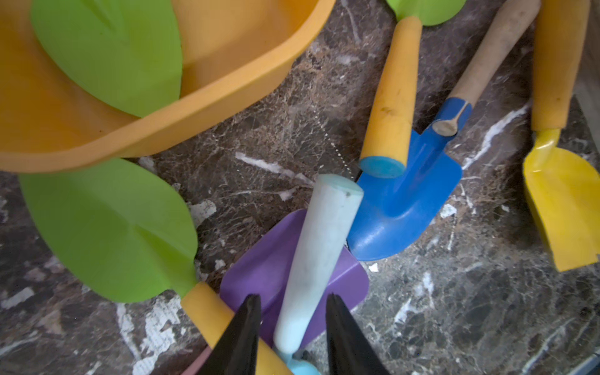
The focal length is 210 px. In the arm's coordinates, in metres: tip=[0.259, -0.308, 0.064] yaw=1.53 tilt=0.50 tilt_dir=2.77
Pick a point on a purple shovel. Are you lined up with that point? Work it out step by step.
Purple shovel: at (266, 262)
Going straight down, the gripper lands at: (284, 278)
Offset right in the image: about -0.010 m
Offset up in the image: about 0.007 m
Image right, in the arm's axes = (cos(yaw), sin(yaw)) = (cos(1.53), sin(1.53)) = (0.041, 0.999)
Image up, in the arm's axes = (-sin(yaw), cos(yaw)) = (-0.999, 0.041)
Move = offset right * image right + offset up * image up = -0.010 * (0.041, 0.999) + 0.007 * (-0.999, 0.041) = (-0.007, -0.010) m
Goal = tip + move = (0.259, -0.308) + (-0.007, -0.010) = (0.252, -0.318) m
Length of the move = sqrt((-0.007)^2 + (-0.010)^2) = 0.012 m
Lined up (within 0.02 m)? 0.012 < 0.02, so yes
